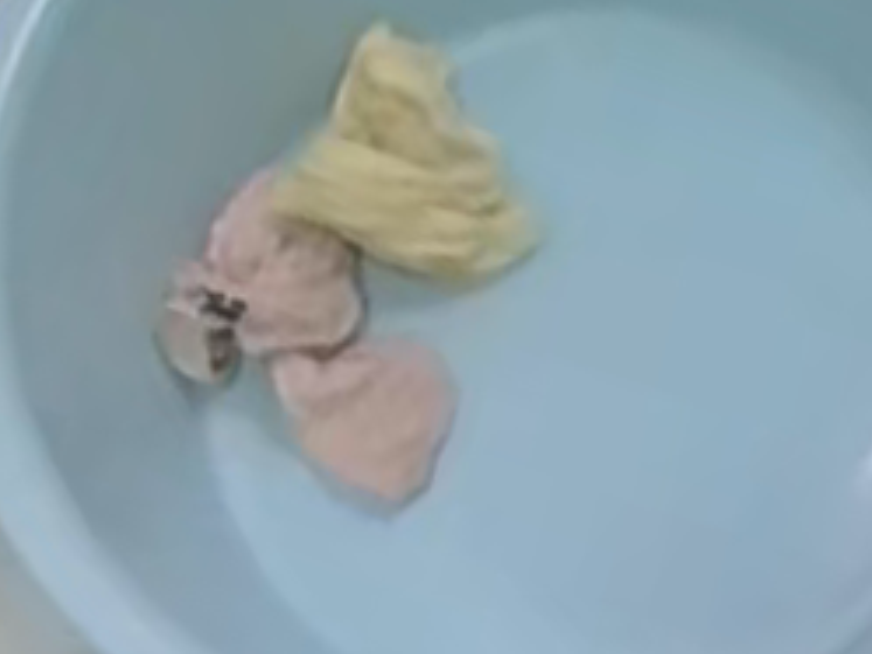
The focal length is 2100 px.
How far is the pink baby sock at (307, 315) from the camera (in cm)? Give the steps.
Opposite edges: (203, 243), (427, 484)
Actual size ~ 9.8 cm
Size in the image = sqrt((427 - 203)**2 + (484 - 243)**2) = 329 px
Distance = focal length * actual size / size in the image = 2100 * 9.8 / 329 = 62.6 cm
